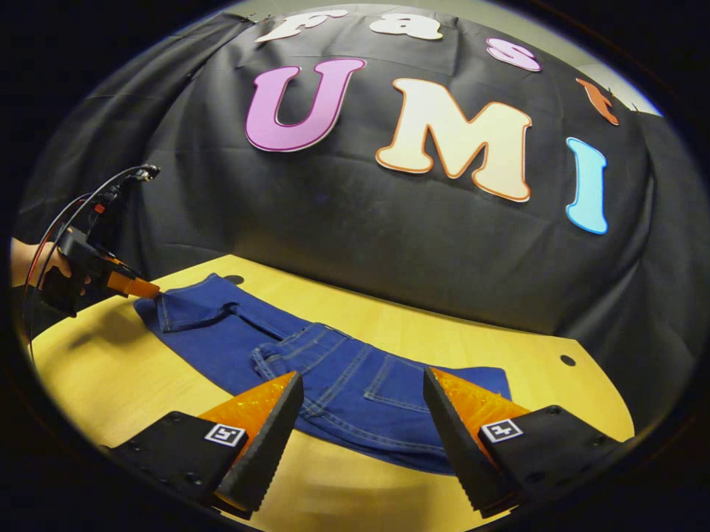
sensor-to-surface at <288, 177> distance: 524 millimeters.
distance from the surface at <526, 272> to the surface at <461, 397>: 519 millimeters.
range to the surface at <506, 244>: 457 millimeters.
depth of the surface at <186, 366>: 240 millimeters.
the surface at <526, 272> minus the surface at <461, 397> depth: 369 millimeters.
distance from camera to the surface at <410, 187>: 474 millimeters.
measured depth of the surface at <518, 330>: 521 millimeters.
